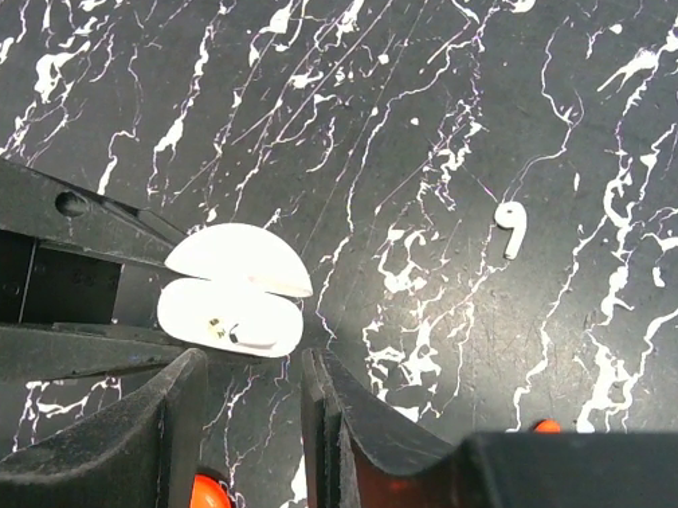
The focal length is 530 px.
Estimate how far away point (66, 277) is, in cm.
20.6
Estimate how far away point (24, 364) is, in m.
0.165
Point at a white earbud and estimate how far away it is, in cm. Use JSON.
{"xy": [512, 217], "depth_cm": 30.9}
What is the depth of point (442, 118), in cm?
33.1
